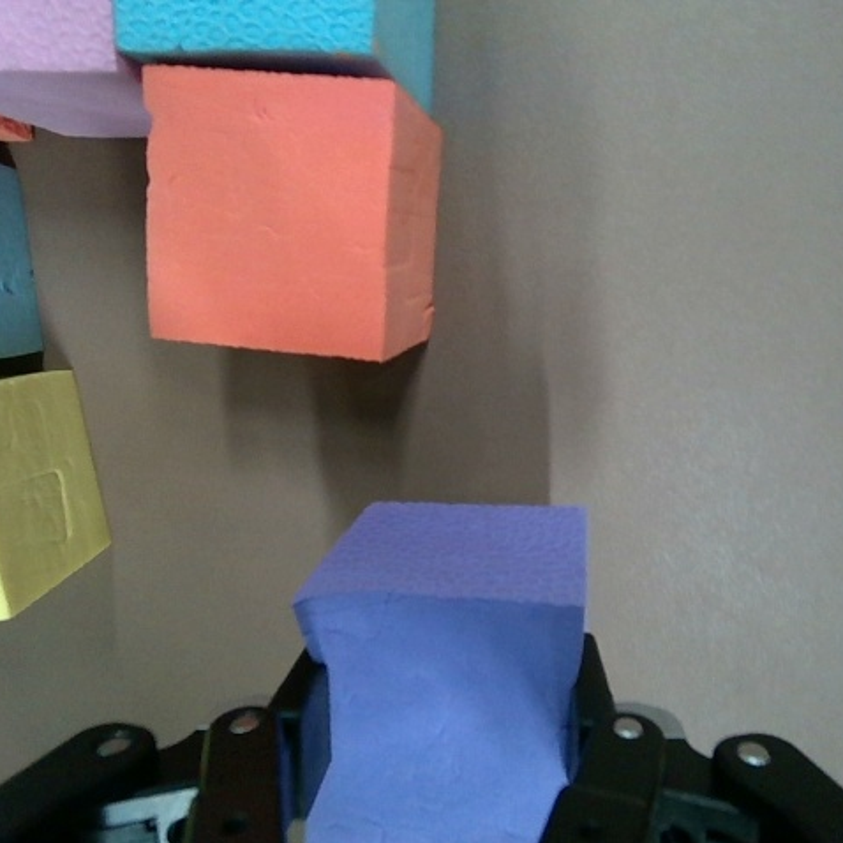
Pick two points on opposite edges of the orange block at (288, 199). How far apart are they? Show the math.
Real span ~ 6.0 cm
Edge pixels: (280, 350), (295, 75)
Span in the image = sqrt((295 - 280)**2 + (350 - 75)**2) = 275 px
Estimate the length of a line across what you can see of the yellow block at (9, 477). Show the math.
Real span ~ 6.4 cm
Edge pixels: (1, 380), (21, 608)
Span in the image = sqrt((21 - 1)**2 + (608 - 380)**2) = 229 px
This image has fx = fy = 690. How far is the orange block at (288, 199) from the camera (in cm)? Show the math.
Depth = focal length * real span / span in the image = 690 * 6.0 / 275 = 15.1 cm
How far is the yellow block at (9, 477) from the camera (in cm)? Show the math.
Depth = focal length * real span / span in the image = 690 * 6.4 / 229 = 19.3 cm
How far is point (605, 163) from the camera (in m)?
0.199
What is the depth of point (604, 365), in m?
0.212
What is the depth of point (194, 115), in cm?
15.1
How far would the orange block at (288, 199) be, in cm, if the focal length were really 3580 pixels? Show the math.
Depth = focal length * real span / span in the image = 3580 * 6.0 / 275 = 78.1 cm
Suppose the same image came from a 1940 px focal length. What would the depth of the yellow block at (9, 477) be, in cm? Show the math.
Depth = focal length * real span / span in the image = 1940 * 6.4 / 229 = 54.2 cm
